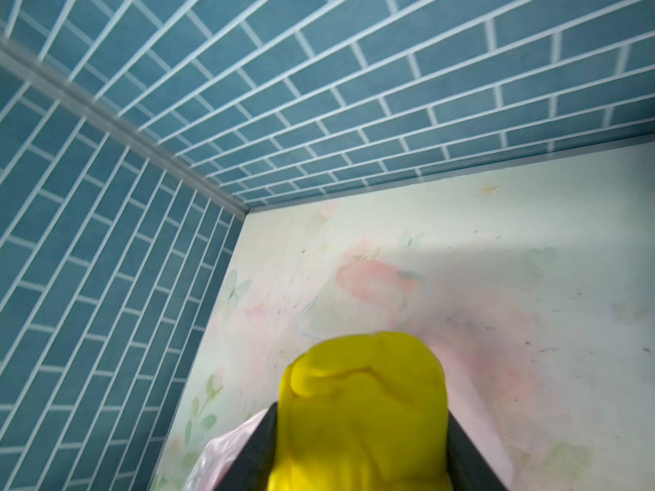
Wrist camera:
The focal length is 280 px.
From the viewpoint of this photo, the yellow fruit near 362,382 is 3 inches away.
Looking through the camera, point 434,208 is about 19 inches away.
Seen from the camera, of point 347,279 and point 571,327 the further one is point 347,279.
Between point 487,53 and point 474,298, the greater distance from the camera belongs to point 474,298.
